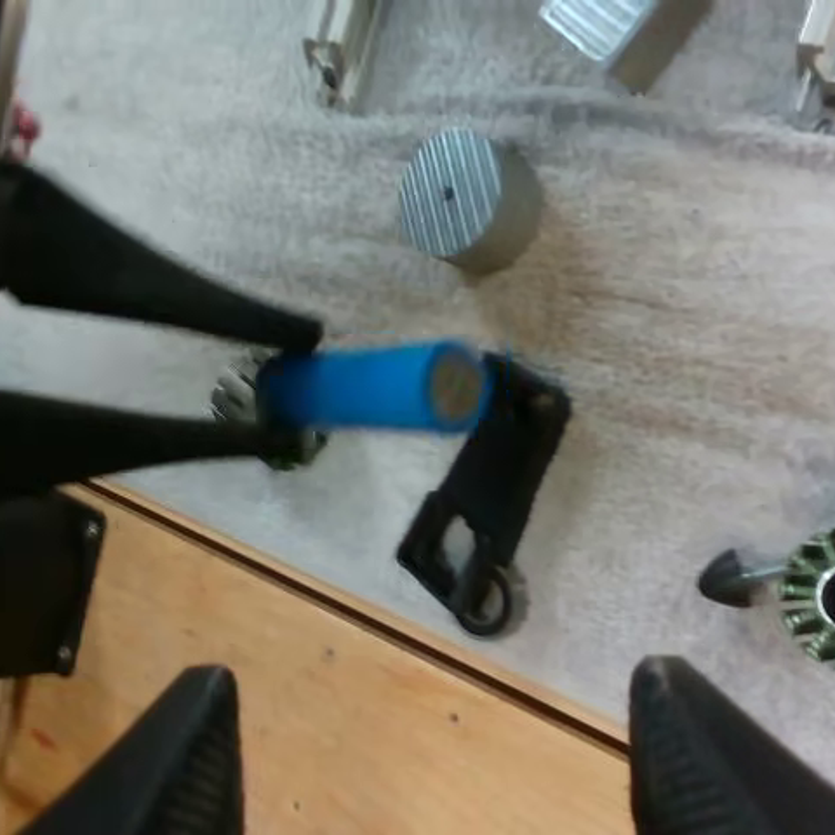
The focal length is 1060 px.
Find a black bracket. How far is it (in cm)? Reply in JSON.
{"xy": [496, 474], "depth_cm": 40.1}
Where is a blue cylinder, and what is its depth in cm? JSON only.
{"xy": [430, 387], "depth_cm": 19.9}
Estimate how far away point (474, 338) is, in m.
0.428
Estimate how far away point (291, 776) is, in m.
0.472
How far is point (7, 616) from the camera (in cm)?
55.2
